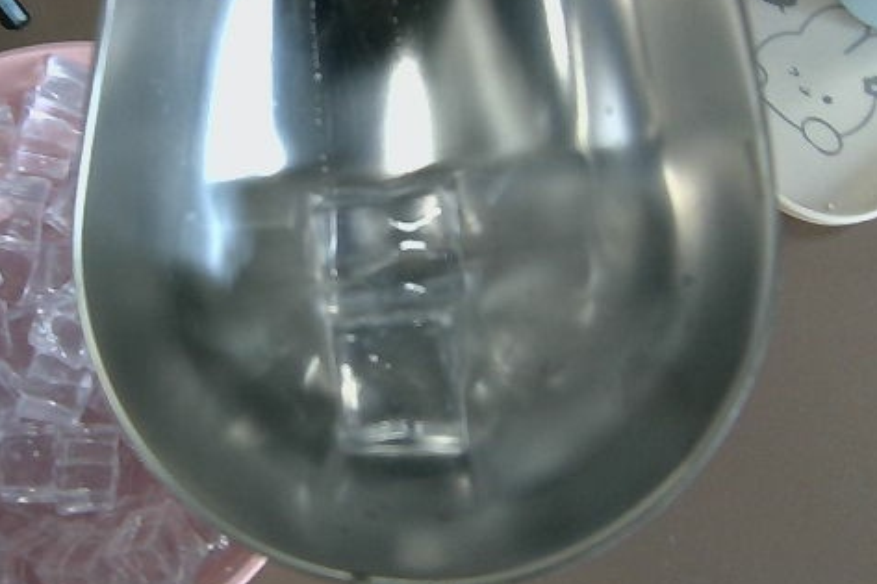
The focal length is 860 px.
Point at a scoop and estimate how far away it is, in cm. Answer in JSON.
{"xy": [425, 195], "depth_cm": 14.7}
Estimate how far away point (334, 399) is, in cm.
13.3
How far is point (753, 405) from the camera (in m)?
0.318
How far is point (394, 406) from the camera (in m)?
0.132
